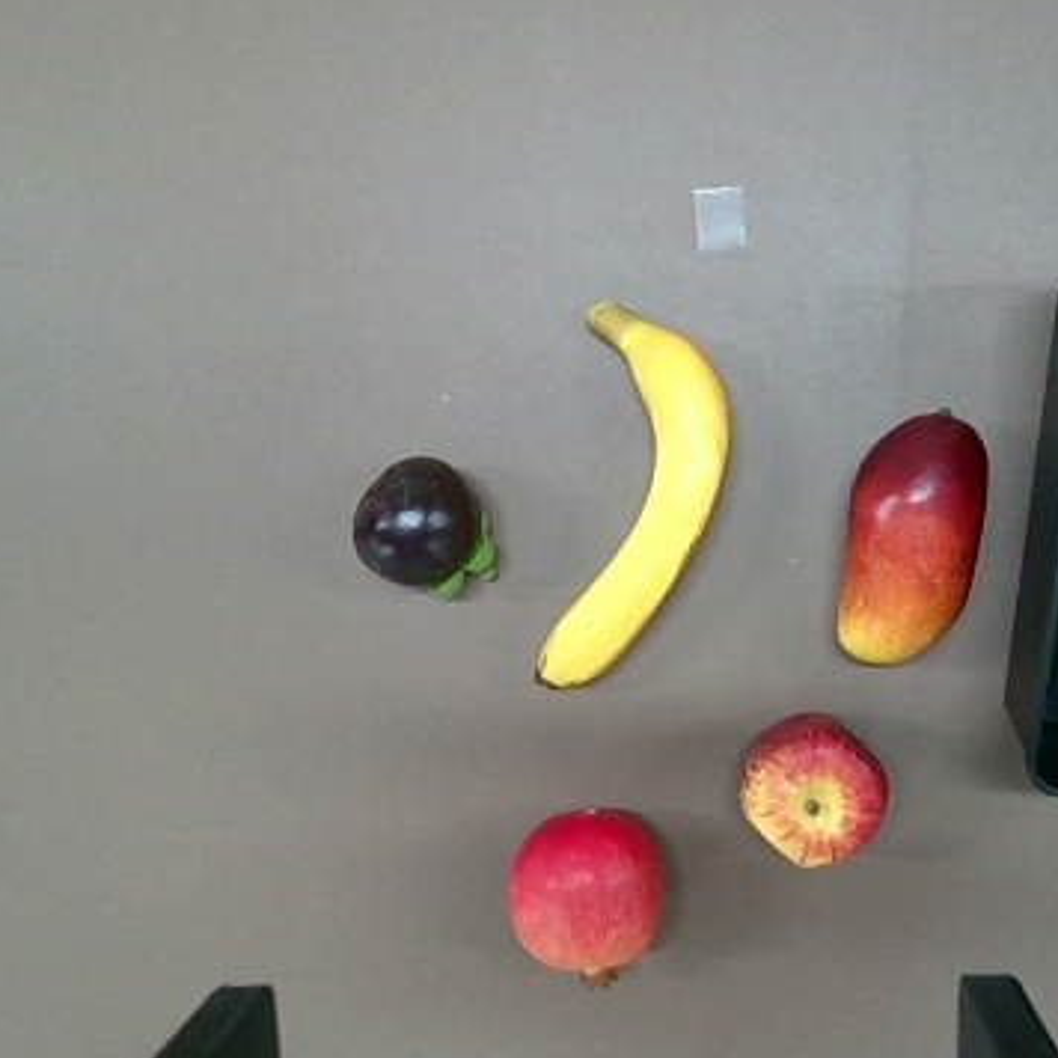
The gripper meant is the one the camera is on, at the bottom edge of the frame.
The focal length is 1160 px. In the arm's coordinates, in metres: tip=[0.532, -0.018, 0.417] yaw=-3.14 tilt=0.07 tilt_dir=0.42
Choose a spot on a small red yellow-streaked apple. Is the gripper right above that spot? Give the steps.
Small red yellow-streaked apple: pixel (812, 780)
Where the gripper would land: (732, 596)
Error right in the image ≈ 0.038 m
Error up in the image ≈ -0.077 m
Image right, in the arm's axes = (cos(yaw), sin(yaw)) = (cos(-3.14), sin(-3.14)) = (-1.000, -0.002)
Image up, in the arm's axes = (-sin(yaw), cos(yaw)) = (0.002, -1.000)
Move = error right × image right + error up × image up = 0.038 × (-1.000, -0.002) + (-0.077) × (0.002, -1.000) = (-0.038, 0.077) m
Target = tip + move = (0.532, -0.018) + (-0.038, 0.077) = (0.494, 0.059) m
Length of the move = √((-0.038)² + 0.077²) = 0.086 m
Lined up (within 0.02 m)? 0.086 ≥ 0.02, so no
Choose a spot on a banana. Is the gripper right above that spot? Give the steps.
Banana: pixel (679, 387)
Where the gripper would land: (732, 596)
Error right in the image ≈ -0.023 m
Error up in the image ≈ 0.104 m
Image right, in the arm's axes = (cos(yaw), sin(yaw)) = (cos(-3.14), sin(-3.14)) = (-1.000, -0.002)
Image up, in the arm's axes = (-sin(yaw), cos(yaw)) = (0.002, -1.000)
Move = error right × image right + error up × image up = -0.023 × (-1.000, -0.002) + 0.104 × (0.002, -1.000) = (0.023, -0.104) m
Target = tip + move = (0.532, -0.018) + (0.023, -0.104) = (0.555, -0.122) m
Length of the move = √(0.023² + (-0.104)²) = 0.107 m
Lined up (within 0.02 m)? 0.107 ≥ 0.02, so no
